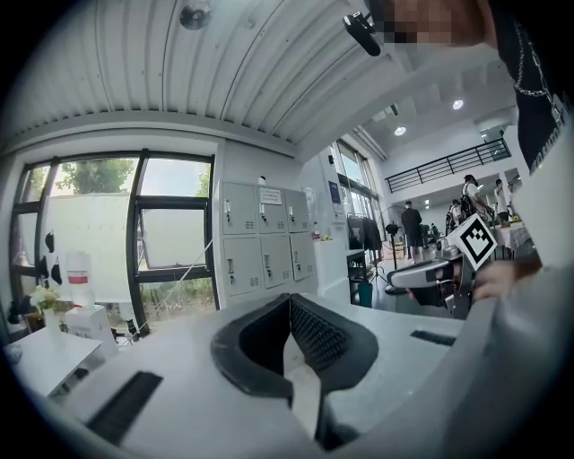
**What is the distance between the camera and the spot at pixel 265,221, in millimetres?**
Estimated at 1154 mm.

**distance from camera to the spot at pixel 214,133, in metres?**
Roughly 1.360 m.

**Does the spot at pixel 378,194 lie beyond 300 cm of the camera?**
yes

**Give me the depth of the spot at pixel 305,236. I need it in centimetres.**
It's about 137.9 cm away.

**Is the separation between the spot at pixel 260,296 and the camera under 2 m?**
yes

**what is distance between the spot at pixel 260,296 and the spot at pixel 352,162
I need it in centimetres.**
I'd say 511.4 cm.

